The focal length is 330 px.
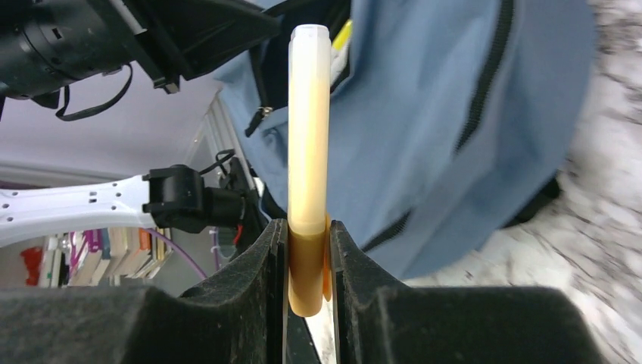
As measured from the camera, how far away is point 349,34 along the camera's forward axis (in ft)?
0.995

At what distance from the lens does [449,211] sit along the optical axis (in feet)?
0.715

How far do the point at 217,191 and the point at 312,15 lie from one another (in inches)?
12.22

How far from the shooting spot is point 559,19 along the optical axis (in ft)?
0.655

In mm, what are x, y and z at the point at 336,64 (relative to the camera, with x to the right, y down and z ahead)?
(13, -115, 316)

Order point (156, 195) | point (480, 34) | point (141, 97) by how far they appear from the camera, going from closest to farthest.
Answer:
point (480, 34) < point (156, 195) < point (141, 97)

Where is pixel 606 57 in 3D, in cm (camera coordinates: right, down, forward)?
(19.3, -8.6, 22.2)

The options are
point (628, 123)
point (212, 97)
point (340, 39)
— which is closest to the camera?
point (628, 123)

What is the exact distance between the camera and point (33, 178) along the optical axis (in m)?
0.636

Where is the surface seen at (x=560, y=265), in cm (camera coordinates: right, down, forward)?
(16.5, 5.6, 22.5)

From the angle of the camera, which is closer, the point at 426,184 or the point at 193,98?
the point at 426,184

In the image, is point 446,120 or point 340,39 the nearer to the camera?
point 446,120

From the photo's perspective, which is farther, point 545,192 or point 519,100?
point 545,192

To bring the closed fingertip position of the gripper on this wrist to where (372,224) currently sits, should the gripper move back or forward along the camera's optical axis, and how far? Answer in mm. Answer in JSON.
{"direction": "forward", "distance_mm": 68}

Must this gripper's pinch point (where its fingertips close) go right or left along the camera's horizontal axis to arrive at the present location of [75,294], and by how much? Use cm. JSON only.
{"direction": "left", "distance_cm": 2.0}

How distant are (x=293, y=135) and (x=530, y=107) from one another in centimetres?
15.7

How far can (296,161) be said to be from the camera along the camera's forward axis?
0.122m

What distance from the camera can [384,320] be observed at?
3.1 centimetres

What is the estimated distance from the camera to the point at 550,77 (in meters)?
0.195

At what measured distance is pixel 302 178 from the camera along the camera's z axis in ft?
0.401

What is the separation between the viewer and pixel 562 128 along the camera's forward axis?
7.87 inches

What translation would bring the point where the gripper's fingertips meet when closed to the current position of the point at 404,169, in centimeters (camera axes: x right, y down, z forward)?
(5.7, -2.8, 6.0)

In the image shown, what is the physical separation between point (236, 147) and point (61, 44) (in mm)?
383

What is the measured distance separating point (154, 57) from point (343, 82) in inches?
6.17

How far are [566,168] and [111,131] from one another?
74.0cm

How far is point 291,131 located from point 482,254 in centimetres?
21.5

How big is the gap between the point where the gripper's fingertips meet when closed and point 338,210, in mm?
150
